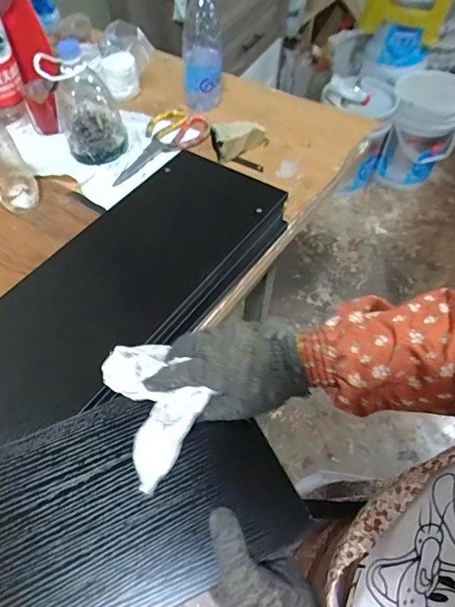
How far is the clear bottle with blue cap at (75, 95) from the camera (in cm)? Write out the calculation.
Edges: (58, 43), (109, 162)
Real size ~ 21.7 cm
Size in pixels = sqrt((109 - 58)**2 + (162 - 43)**2) = 129 px
Focal length ~ 420 px
Distance = focal length * real size / size in pixels = 420 * 21.7 / 129 = 70.7 cm
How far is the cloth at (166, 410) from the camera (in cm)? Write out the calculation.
Edges: (150, 344), (150, 495)
Real size ~ 14.7 cm
Size in pixels = 495 - 344 = 151 px
Distance = focal length * real size / size in pixels = 420 * 14.7 / 151 = 40.9 cm
